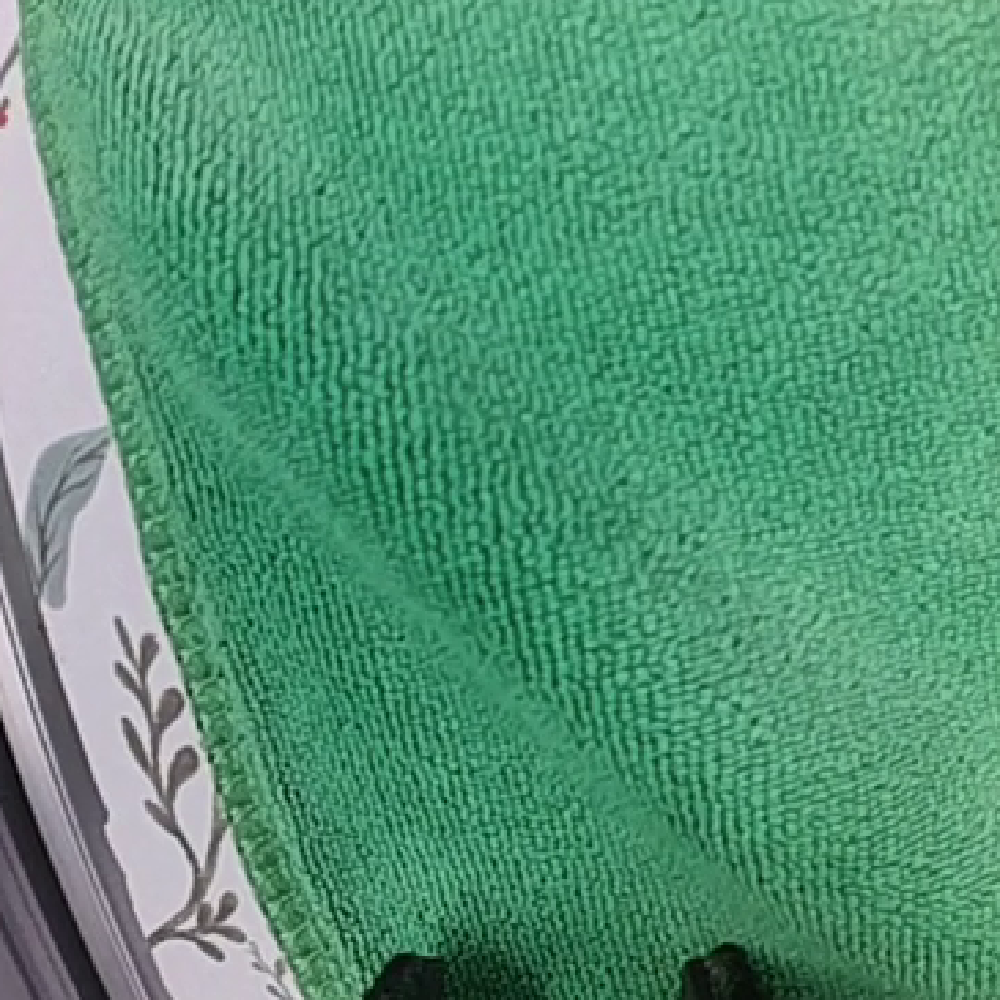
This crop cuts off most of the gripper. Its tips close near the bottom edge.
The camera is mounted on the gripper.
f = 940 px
What lateral correction lines the TCP up with the towel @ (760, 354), in metres?
Answer: Roughly 0.017 metres to the right for the towel.
How far forward is the towel, measured from the fingertips along where the gripper points, in metres?
Answer: 0.016 metres ahead.
Find the gripper-frame vertical offset from the pointing axis to the towel. Report lengths in metres.
Answer: About 0.065 metres up.
